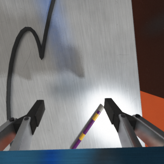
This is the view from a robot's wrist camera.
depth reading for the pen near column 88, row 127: 214 millimetres
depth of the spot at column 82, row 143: 225 millimetres
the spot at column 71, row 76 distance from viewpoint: 204 millimetres
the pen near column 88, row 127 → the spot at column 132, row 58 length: 163 millimetres
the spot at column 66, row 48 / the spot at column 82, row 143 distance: 201 millimetres
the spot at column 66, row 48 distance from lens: 196 millimetres
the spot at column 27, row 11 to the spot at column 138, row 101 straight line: 277 millimetres
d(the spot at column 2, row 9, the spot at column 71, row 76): 172 millimetres
